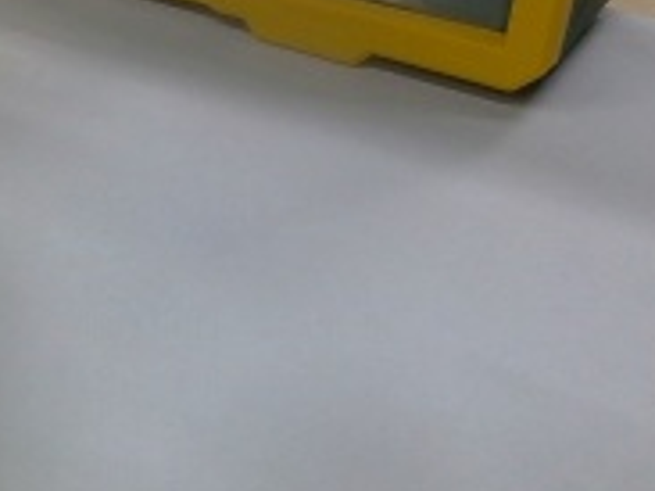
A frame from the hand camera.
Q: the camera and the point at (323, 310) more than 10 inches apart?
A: no
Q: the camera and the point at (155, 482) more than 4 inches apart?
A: yes
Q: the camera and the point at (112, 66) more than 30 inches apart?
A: no
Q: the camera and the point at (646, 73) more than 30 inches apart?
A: no
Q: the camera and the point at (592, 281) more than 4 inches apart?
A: yes
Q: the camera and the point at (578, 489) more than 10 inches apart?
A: no
